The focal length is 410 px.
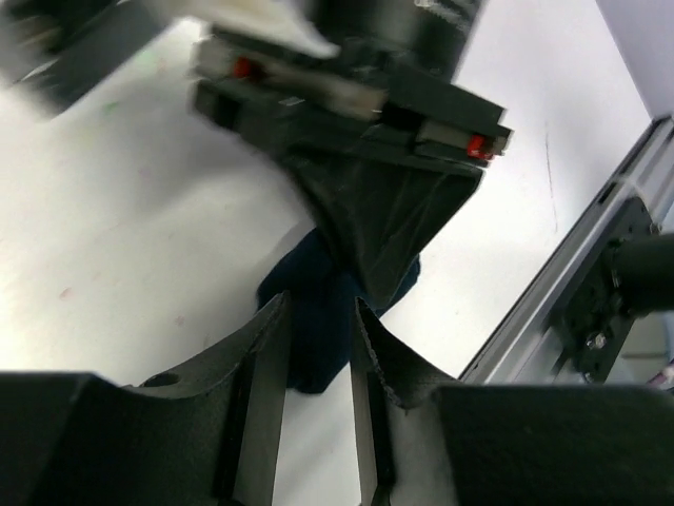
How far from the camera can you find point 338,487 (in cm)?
19.5

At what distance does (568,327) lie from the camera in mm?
295

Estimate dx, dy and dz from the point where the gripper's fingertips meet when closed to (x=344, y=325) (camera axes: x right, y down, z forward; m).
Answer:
(0.010, 0.015, 0.044)

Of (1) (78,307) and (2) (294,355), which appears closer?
(1) (78,307)

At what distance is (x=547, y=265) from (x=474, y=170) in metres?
0.200

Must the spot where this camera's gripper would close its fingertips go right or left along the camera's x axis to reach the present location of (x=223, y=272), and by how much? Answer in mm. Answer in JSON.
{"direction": "left", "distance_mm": 44}

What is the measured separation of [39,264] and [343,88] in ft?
0.431

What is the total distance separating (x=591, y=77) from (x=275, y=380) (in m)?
0.466

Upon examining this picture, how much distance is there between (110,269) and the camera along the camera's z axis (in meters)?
0.163

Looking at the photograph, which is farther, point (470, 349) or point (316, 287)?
point (470, 349)

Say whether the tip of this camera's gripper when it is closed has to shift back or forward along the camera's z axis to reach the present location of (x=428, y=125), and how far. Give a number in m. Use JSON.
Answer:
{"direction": "back", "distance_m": 0.021}

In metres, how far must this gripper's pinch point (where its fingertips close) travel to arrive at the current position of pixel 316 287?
0.044

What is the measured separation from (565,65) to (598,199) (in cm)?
13.3

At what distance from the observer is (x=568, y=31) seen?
1.340 feet

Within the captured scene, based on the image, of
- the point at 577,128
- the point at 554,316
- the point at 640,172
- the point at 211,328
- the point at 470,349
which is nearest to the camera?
the point at 211,328

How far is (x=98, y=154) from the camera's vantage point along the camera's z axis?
168 mm

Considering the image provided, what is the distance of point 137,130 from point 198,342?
0.312ft

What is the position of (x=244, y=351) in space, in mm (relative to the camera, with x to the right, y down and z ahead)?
(-20, 21, 92)

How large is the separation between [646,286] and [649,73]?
33.5 cm

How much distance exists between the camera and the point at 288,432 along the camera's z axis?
187 mm

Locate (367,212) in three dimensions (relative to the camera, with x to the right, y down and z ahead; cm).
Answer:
(1.1, -1.5, 14.6)

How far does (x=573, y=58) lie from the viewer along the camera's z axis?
0.403 meters

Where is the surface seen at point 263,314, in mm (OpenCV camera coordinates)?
(-21, 17, 121)

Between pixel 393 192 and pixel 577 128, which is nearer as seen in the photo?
pixel 393 192

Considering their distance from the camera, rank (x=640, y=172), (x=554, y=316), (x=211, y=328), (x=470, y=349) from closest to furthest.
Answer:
(x=211, y=328) → (x=470, y=349) → (x=554, y=316) → (x=640, y=172)

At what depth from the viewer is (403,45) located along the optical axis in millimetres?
116

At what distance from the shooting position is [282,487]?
0.182m
